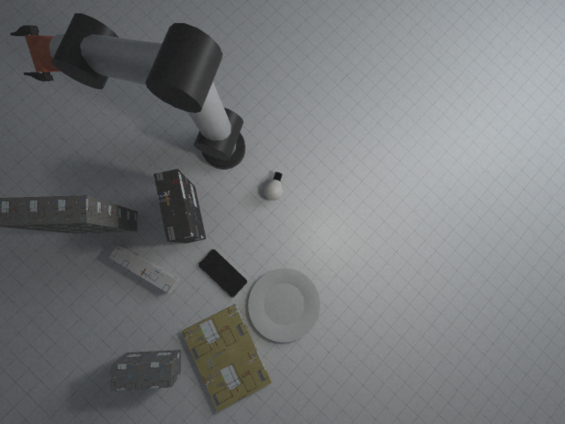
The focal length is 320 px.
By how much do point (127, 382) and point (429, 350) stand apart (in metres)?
0.866

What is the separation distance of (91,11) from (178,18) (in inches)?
10.84

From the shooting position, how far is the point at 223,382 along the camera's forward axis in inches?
35.83

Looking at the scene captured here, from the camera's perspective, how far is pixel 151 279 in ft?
2.983

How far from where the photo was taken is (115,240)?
94.9 centimetres

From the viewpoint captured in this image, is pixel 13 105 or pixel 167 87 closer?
pixel 167 87

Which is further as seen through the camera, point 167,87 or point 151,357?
point 151,357

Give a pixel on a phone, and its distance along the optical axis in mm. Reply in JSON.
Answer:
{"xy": [222, 273], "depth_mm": 955}

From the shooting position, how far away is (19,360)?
0.891m

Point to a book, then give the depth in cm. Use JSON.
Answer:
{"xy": [226, 357], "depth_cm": 91.9}

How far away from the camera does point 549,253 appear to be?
3.458ft

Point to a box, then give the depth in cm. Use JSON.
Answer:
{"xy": [66, 215], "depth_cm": 67.0}

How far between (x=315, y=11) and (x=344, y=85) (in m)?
0.277

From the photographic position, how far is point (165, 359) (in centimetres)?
84.2

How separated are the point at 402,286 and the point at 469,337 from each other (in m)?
0.263

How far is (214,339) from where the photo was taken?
3.024ft

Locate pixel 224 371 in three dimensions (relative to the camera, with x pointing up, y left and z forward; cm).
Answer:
(-45.6, 16.5, 91.4)

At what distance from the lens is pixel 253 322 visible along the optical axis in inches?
36.95

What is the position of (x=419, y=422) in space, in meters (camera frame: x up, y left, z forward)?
(-0.631, -0.411, 0.957)

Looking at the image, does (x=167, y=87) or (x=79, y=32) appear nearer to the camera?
(x=167, y=87)
